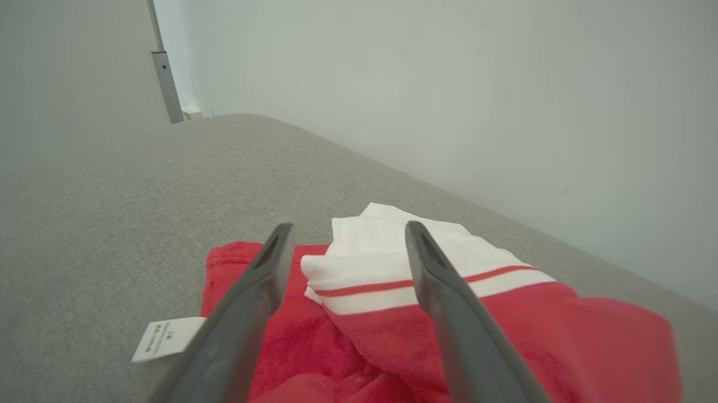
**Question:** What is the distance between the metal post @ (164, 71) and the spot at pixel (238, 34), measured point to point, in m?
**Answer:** 0.314 m

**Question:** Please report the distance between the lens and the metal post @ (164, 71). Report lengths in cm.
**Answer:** 88.3 cm

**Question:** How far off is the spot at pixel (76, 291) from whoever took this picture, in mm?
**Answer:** 182 mm

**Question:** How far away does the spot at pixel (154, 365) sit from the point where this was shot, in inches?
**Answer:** 5.7 in

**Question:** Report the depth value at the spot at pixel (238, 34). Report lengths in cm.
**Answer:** 76.1 cm

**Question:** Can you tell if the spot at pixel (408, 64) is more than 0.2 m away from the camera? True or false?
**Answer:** True

